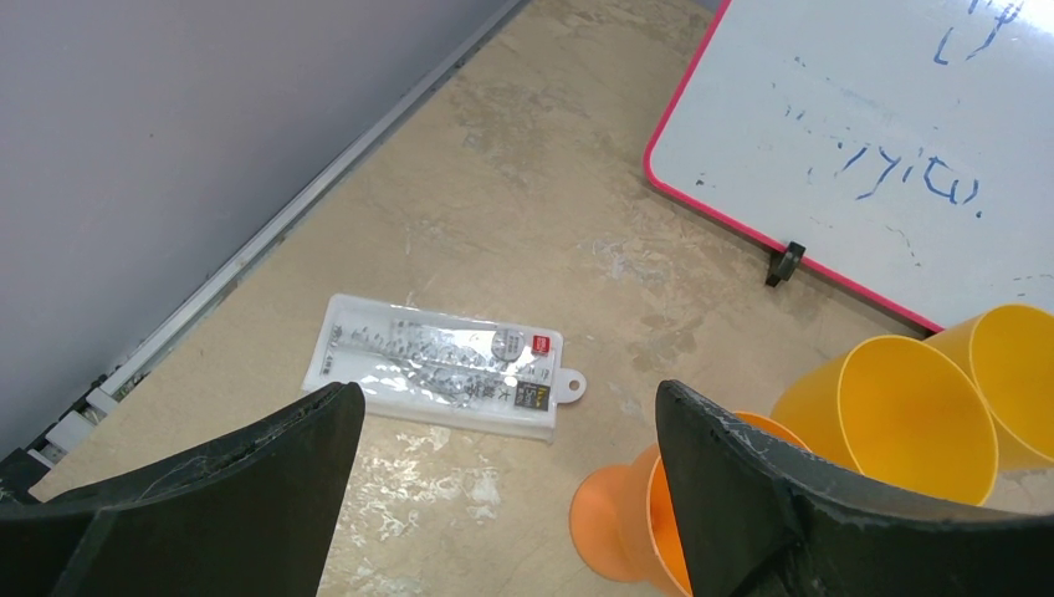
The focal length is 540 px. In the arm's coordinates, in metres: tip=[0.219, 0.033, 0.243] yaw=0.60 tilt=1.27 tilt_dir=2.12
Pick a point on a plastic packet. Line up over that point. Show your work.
Plastic packet: at (455, 372)
Going straight down, the gripper lands at: (468, 487)
Gap right in the image ≈ -0.013 m
Gap up in the image ≈ 0.078 m
Image right, in the arm's axes = (cos(yaw), sin(yaw)) = (cos(0.60), sin(0.60)) = (0.825, 0.565)
Image up, in the arm's axes = (-sin(yaw), cos(yaw)) = (-0.565, 0.825)
Move = gap right × image right + gap up × image up = -0.013 × (0.825, 0.565) + 0.078 × (-0.565, 0.825) = (-0.055, 0.057) m
New position = tip + move = (0.219, 0.033) + (-0.055, 0.057) = (0.164, 0.090) m
Length of the move = √((-0.055)² + 0.057²) = 0.079 m
Already lined up (within 0.02 m)? 0.079 ≥ 0.02, so no
